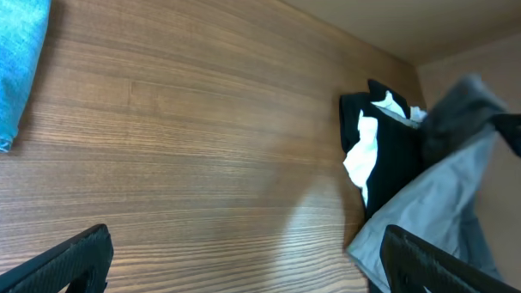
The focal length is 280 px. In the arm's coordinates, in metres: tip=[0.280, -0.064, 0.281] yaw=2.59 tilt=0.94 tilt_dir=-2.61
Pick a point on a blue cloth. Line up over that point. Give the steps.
Blue cloth: pixel (10, 5)
Spot straight below the gripper: (112, 236)
Gap right in the image ≈ -0.146 m
Gap up in the image ≈ 0.235 m
Image right, in the arm's axes = (cos(yaw), sin(yaw)) = (cos(2.59), sin(2.59)) = (-0.852, 0.524)
Image up, in the arm's axes = (-sin(yaw), cos(yaw)) = (-0.524, -0.852)
Move = gap right · image right + gap up · image up = -0.146 · (-0.852, 0.524) + 0.235 · (-0.524, -0.852) = (0.001, -0.277) m
Target = tip + move = (0.280, -0.064) + (0.001, -0.277) = (0.281, -0.341) m
Length of the move = √(0.001² + (-0.277)²) = 0.277 m
Lined up before moving (within 0.02 m)? 0.277 ≥ 0.02, so no
